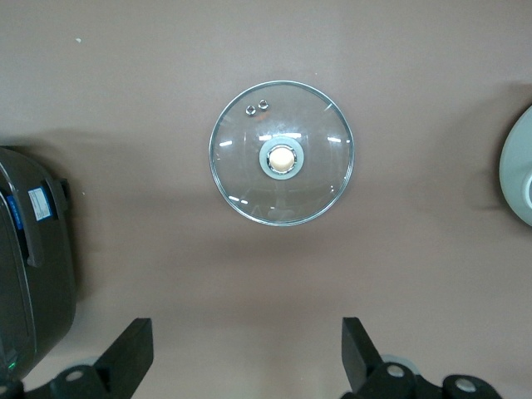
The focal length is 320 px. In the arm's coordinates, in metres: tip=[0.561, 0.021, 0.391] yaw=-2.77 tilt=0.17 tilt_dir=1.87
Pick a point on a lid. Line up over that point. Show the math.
Lid: pixel (281, 150)
Going straight down, the gripper lands at: (265, 180)
Gap right in the image ≈ 0.028 m
Gap up in the image ≈ 0.052 m
Image right, in the arm's axes = (cos(yaw), sin(yaw)) = (cos(-2.77), sin(-2.77)) = (-0.932, -0.363)
Image up, in the arm's axes = (-sin(yaw), cos(yaw)) = (0.363, -0.932)
Move = gap right × image right + gap up × image up = 0.028 × (-0.932, -0.363) + 0.052 × (0.363, -0.932) = (-0.007, -0.059) m
Target = tip + move = (0.561, 0.021) + (-0.007, -0.059) = (0.554, -0.038) m
Distance to move = √((-0.007)² + (-0.059)²) = 0.059 m
Lined up to begin with (within 0.02 m)? 0.059 ≥ 0.02, so no
